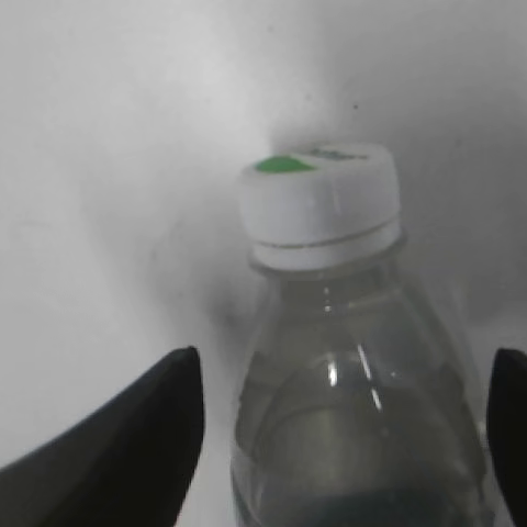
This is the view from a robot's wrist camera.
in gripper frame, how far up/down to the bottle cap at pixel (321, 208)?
1.5 in up.
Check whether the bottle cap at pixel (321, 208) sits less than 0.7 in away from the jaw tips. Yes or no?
No.
